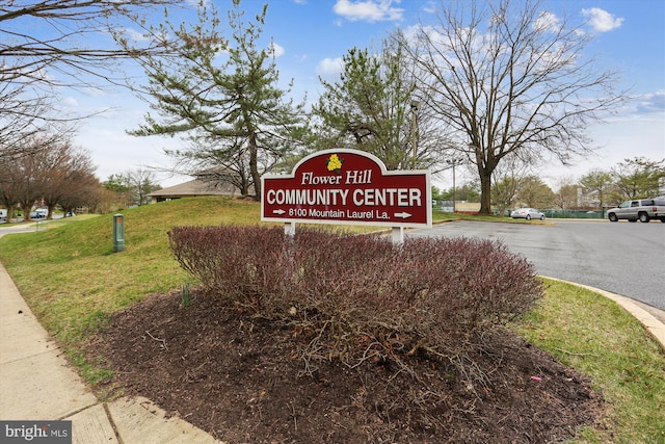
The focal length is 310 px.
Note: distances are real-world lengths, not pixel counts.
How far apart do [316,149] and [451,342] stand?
1438 centimetres

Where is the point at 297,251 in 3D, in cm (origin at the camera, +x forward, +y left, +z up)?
(279, 32, -26)

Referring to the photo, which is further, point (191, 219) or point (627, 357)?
point (191, 219)

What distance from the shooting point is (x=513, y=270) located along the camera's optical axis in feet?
8.31

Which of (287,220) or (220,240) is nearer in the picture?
(220,240)

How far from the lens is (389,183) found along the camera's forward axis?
3.16 m

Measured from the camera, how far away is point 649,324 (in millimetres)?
3191

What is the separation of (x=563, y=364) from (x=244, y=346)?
2707 mm

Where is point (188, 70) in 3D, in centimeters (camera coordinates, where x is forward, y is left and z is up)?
(323, 151, 160)

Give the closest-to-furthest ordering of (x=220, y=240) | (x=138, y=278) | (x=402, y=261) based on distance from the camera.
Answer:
(x=402, y=261) < (x=220, y=240) < (x=138, y=278)

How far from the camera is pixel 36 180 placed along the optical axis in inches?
1276

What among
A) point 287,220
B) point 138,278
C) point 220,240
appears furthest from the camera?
point 138,278

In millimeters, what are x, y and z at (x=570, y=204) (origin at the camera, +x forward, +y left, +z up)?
(53594, -41605, 3082)

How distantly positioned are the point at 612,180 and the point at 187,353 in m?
55.3

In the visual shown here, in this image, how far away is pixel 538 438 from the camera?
1772mm

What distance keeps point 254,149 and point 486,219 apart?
15779mm

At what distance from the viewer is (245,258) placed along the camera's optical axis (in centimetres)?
280

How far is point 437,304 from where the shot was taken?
1.92 meters

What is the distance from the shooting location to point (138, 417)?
6.63ft

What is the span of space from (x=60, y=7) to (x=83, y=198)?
155ft

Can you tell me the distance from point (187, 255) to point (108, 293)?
2.13 metres

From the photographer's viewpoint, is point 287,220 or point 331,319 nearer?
point 331,319

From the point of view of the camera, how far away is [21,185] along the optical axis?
32.2m
